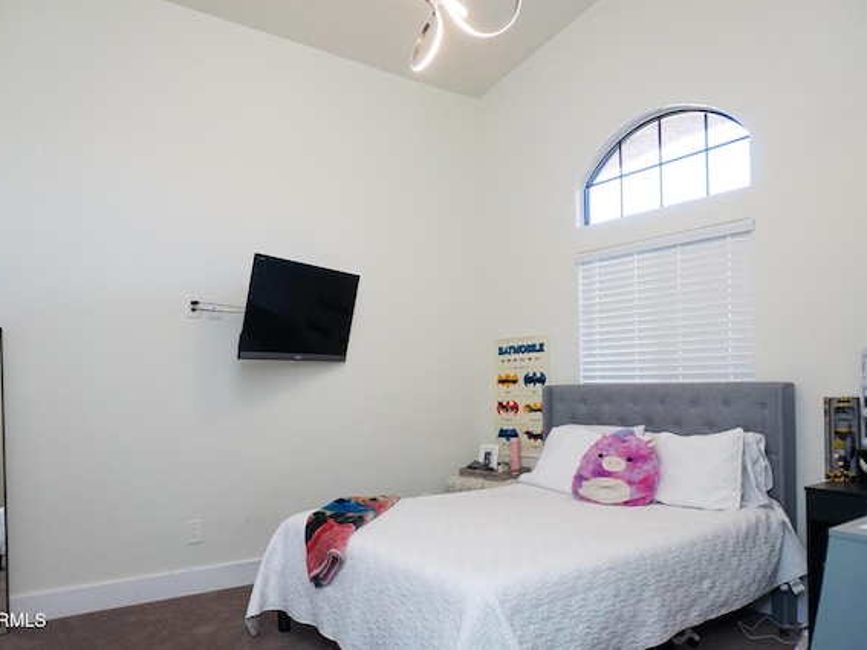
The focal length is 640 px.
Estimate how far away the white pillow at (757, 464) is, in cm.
295.9
